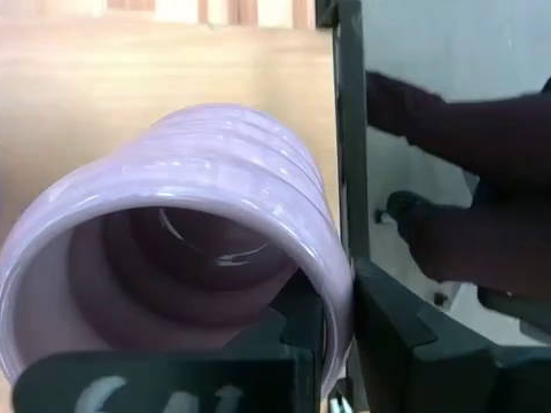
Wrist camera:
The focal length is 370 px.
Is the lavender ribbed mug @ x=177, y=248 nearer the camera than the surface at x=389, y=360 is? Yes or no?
no
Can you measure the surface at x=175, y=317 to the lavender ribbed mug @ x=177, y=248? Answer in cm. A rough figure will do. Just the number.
3
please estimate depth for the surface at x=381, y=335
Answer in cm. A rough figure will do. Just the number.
8
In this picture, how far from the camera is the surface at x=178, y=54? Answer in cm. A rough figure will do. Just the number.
20
